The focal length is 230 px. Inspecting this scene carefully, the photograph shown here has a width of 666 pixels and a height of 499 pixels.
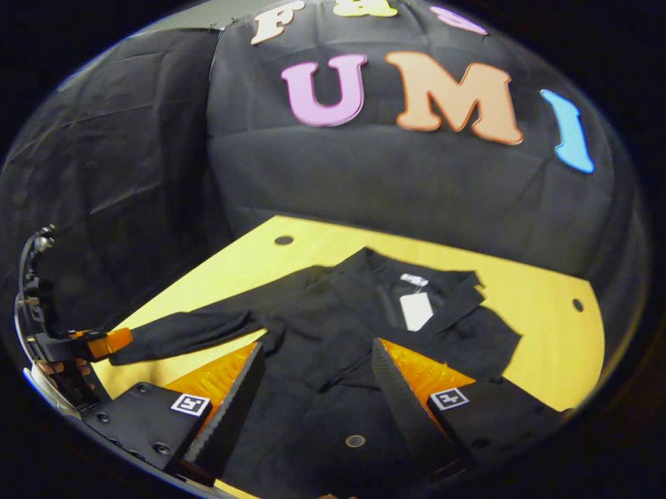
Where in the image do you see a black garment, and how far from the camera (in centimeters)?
(316, 312), 33.6 centimeters

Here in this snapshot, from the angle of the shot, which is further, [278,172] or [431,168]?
[278,172]

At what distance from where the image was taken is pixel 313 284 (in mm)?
413

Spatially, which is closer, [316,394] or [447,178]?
[316,394]

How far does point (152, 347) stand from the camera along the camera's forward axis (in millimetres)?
250

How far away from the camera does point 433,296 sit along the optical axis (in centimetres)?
37.8

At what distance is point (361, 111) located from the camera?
1.887 ft

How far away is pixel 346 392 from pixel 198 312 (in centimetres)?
28.9

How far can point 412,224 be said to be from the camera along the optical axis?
689mm

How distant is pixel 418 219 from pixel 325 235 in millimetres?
294

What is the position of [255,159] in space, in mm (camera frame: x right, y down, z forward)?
(-291, -414, 806)

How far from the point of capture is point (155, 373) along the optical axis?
215 millimetres

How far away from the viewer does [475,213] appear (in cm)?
58.0

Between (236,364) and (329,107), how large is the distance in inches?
30.56

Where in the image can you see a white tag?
[415,310]

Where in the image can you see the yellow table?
(538, 326)

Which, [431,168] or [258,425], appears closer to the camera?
[258,425]

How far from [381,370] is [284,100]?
88.0 cm

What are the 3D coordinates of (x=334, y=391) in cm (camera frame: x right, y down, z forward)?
(0.7, 19.7, 23.2)

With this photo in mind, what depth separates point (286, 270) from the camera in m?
0.486
